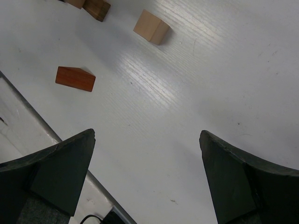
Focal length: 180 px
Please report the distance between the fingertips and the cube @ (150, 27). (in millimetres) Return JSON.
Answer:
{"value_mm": 145}
